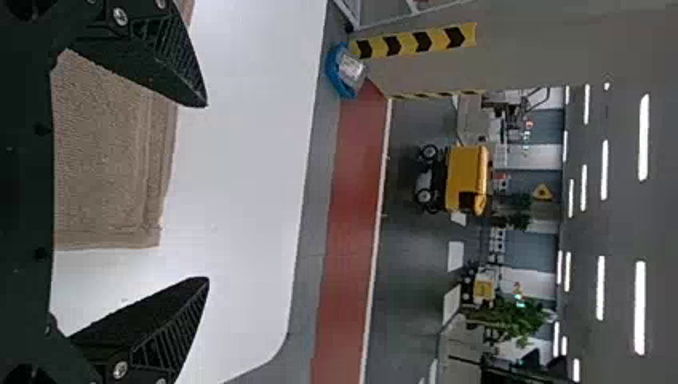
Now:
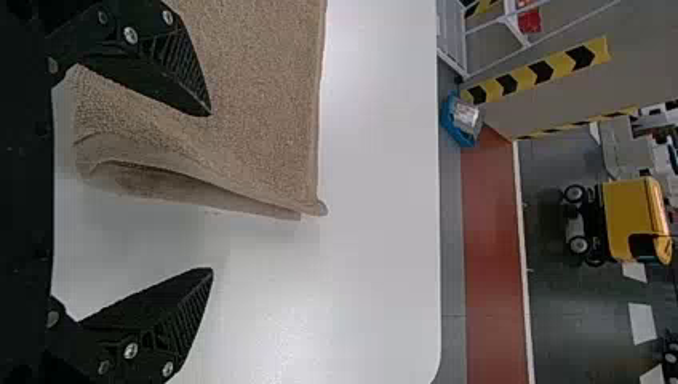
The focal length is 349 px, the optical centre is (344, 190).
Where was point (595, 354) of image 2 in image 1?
[419, 280]
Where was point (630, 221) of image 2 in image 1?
[463, 180]
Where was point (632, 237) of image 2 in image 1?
[461, 193]
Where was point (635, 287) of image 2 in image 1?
[457, 228]
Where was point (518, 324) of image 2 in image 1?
[367, 260]
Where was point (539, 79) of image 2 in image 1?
[419, 48]
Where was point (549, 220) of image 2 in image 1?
[405, 172]
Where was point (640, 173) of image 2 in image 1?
[478, 139]
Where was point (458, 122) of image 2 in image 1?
[342, 73]
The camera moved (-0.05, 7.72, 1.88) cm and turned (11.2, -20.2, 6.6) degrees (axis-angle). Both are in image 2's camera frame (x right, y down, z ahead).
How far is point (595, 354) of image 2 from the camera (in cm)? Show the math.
Same point in image 1: (419, 280)
Lens distortion: small
Without the rotation = (419, 280) rotated by (-11.2, 20.2, -6.6) degrees = (596, 361)
Parallax in y = 361 - 354 = 7 px, too small to triangulate
Depth by eye ≈ 356.3 cm
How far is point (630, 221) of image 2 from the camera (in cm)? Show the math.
Same point in image 1: (463, 180)
Lens distortion: small
Without the rotation = (463, 180) rotated by (-11.2, 20.2, -6.6) degrees = (631, 230)
Parallax in y = 230 - 221 = 9 px, too small to triangulate
Depth by eye ≈ 305.5 cm
